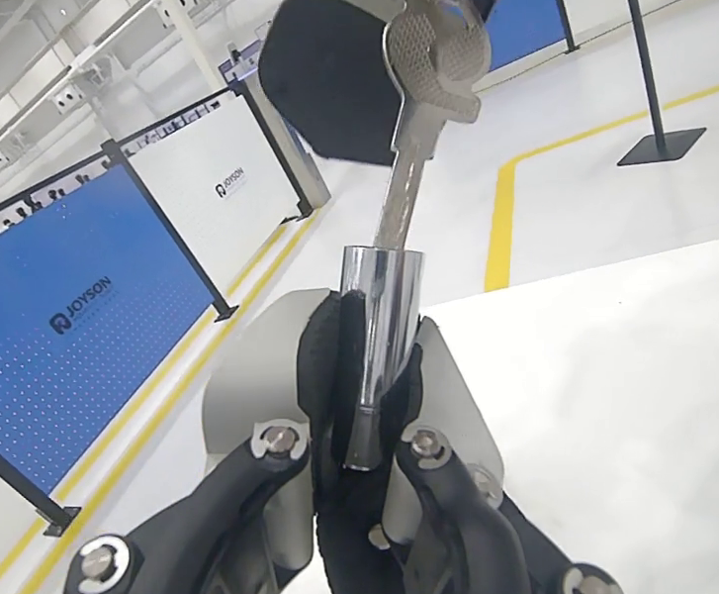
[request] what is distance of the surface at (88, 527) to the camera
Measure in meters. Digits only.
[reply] 1.73
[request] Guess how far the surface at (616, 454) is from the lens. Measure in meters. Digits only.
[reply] 0.40
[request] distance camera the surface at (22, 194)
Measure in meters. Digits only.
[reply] 2.07
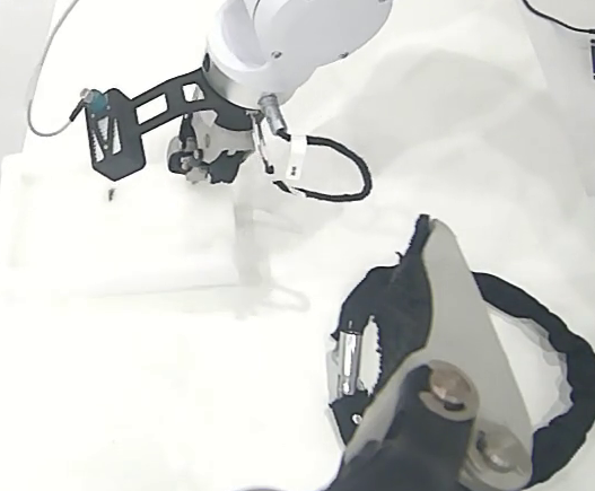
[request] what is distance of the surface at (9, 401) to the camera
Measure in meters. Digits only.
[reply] 0.48
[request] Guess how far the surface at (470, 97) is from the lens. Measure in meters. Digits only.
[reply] 0.67
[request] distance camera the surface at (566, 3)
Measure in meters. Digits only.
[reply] 1.63
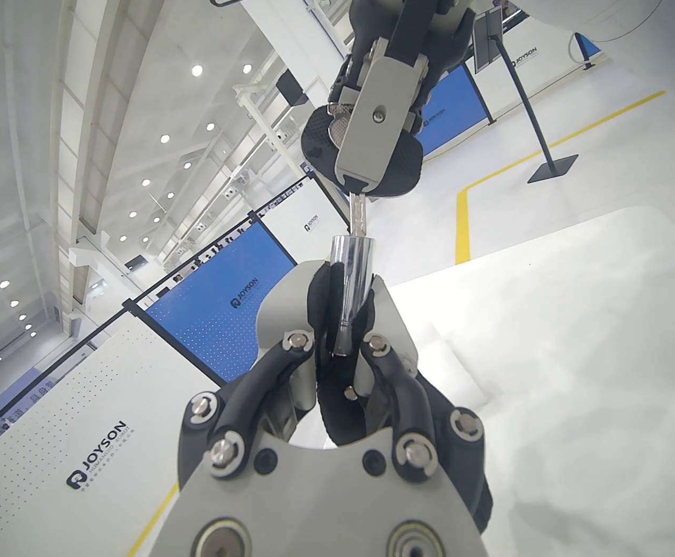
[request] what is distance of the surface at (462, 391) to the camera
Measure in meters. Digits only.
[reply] 0.38
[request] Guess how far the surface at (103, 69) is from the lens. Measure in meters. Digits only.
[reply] 2.84
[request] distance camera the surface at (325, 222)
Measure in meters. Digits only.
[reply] 3.77
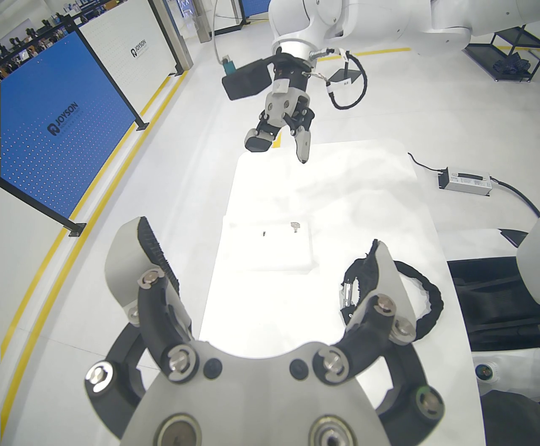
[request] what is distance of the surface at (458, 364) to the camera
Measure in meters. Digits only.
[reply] 0.36
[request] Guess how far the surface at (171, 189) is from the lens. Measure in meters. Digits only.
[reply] 1.77
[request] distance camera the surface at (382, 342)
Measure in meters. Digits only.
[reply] 0.07
